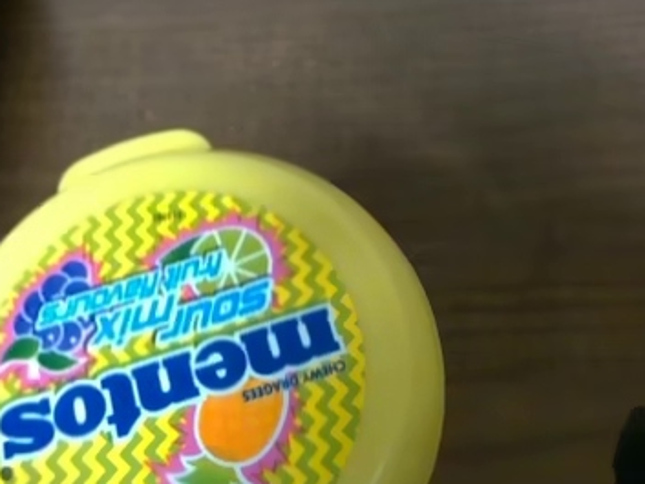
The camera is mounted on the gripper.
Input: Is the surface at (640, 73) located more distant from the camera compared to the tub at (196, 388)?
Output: yes
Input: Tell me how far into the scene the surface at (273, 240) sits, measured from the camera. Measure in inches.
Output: 2.5 in
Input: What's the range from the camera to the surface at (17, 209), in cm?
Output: 16.9 cm
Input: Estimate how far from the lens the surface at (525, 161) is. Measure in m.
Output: 0.170 m
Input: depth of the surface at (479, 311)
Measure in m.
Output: 0.153 m
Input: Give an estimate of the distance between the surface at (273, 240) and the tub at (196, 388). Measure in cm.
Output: 1.7 cm
